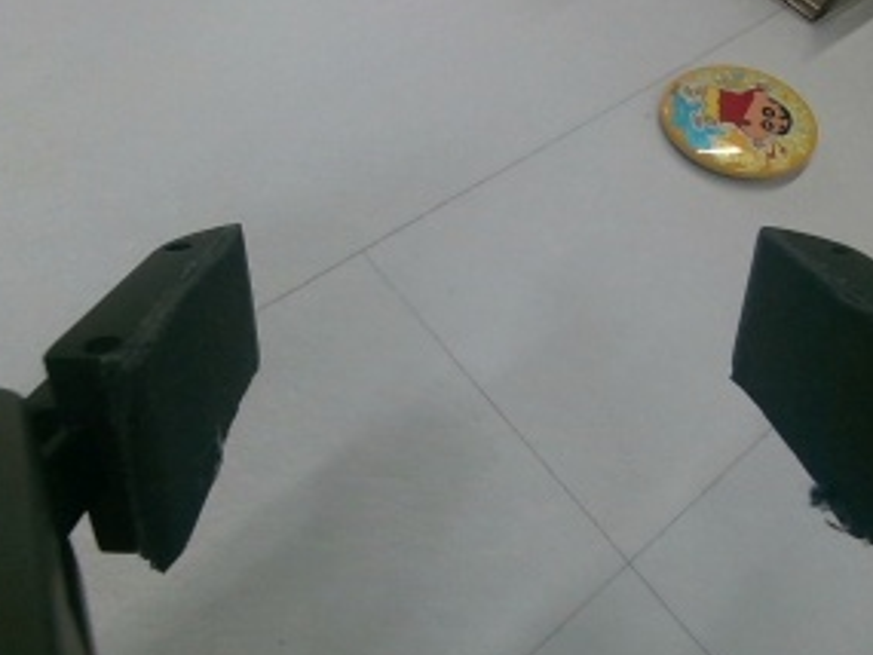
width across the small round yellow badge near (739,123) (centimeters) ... 4.3
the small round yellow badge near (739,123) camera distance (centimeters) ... 18.5
